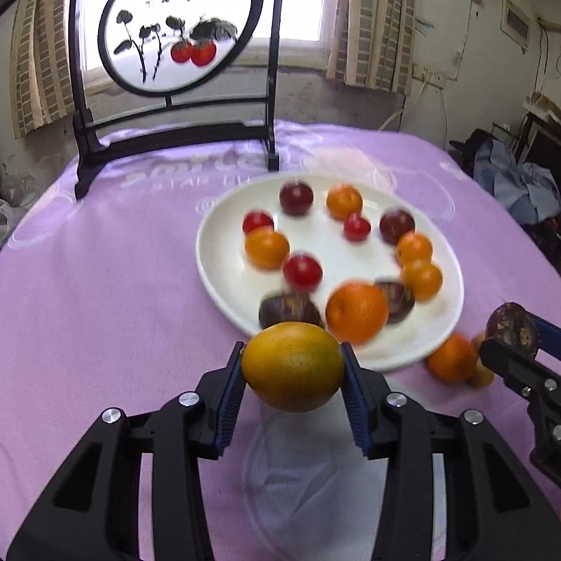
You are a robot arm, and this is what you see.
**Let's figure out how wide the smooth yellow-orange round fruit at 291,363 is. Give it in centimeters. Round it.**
4 centimeters

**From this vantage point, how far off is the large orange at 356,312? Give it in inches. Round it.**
7 inches

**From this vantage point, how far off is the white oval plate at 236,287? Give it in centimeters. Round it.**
22 centimeters

